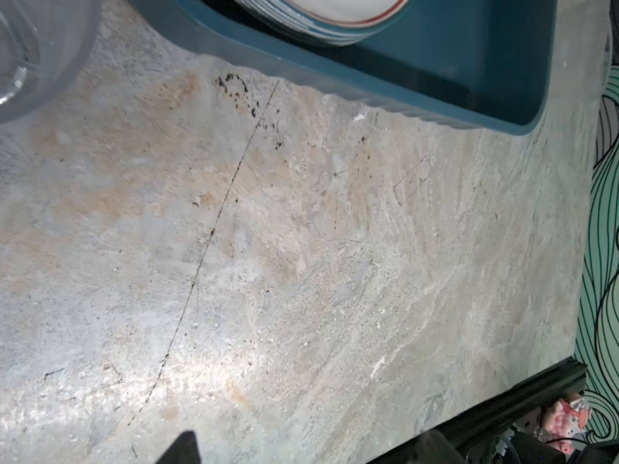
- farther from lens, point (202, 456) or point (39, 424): Point (202, 456)
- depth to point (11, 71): 168 millimeters
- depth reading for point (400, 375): 353 millimeters
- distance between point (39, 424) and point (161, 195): 125 millimeters
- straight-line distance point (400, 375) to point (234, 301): 196 millimeters
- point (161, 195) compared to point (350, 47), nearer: Point (161, 195)
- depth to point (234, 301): 243 millimeters
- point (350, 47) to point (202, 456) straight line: 288 millimeters
